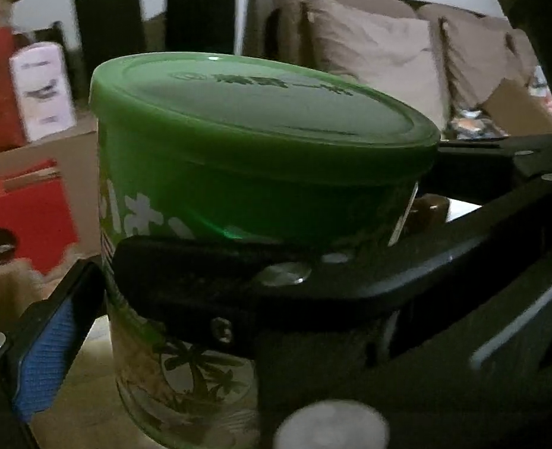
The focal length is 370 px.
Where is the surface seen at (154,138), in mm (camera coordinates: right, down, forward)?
(-25, -17, 70)

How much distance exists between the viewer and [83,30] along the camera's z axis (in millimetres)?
534

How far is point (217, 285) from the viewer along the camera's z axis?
0.065 m

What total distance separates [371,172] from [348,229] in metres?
0.014

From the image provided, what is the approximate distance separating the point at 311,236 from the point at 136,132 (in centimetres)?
4.4

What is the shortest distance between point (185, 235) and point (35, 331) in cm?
4.9

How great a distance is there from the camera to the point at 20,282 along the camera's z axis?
26.5 centimetres

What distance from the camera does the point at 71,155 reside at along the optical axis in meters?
0.548

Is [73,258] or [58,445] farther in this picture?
[73,258]

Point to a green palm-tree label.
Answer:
(183, 374)

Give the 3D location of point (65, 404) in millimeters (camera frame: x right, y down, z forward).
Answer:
(-181, 173, 263)

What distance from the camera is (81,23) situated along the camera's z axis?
0.524 metres

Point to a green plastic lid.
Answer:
(261, 119)

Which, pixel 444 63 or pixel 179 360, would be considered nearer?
pixel 179 360

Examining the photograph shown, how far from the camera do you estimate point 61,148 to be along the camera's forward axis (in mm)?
531

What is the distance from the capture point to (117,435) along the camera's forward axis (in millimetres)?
253

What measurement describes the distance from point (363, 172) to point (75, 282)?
0.088 metres

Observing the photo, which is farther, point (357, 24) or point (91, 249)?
point (357, 24)

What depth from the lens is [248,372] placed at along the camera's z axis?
0.336ft
